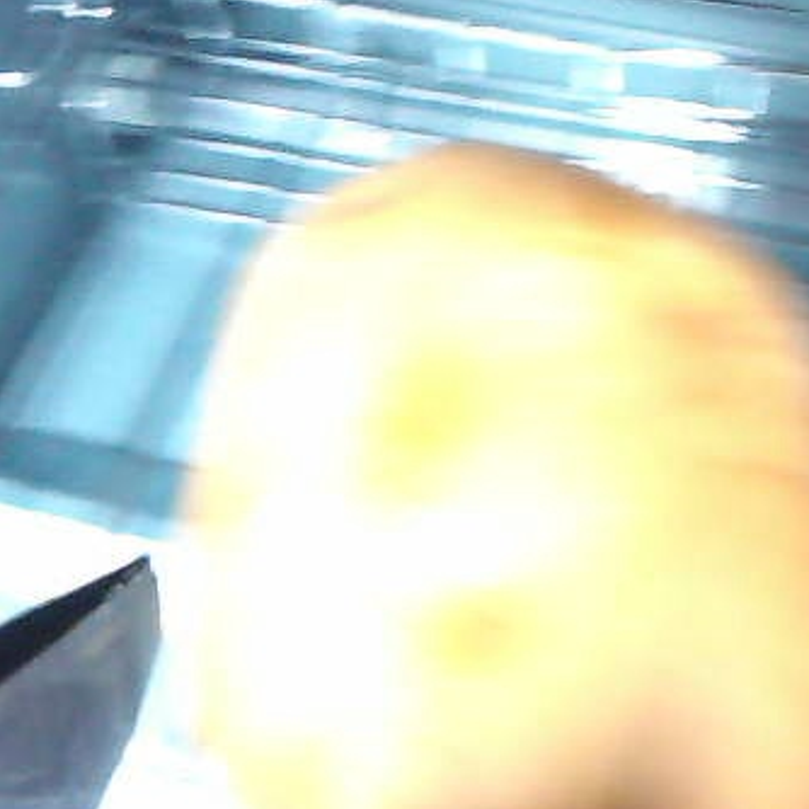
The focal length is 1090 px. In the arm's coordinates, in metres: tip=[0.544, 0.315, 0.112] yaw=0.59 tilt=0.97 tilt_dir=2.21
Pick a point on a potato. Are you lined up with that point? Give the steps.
Potato: at (517, 551)
Where the gripper would land if it went straight down: (556, 585)
Offset right in the picture ≈ 0.000 m
Offset up in the picture ≈ -0.018 m (measured in the arm's xy plane; from this camera angle, the point appears above the landing spot)
Picture right, in the arm's axes = (cos(yaw), sin(yaw)) = (cos(0.59), sin(0.59)) = (0.831, 0.556)
Picture up, in the arm's axes = (-sin(yaw), cos(yaw)) = (-0.556, 0.831)
Move = offset right × picture right + offset up × picture up = 0.000 × (0.831, 0.556) + (-0.018) × (-0.556, 0.831) = (0.010, -0.015) m
Target = tip + move = (0.544, 0.315) + (0.010, -0.015) = (0.554, 0.300) m
Length of the move = √(0.010² + (-0.015)²) = 0.018 m
Lined up (within 0.02 m)? 0.018 < 0.02, so yes
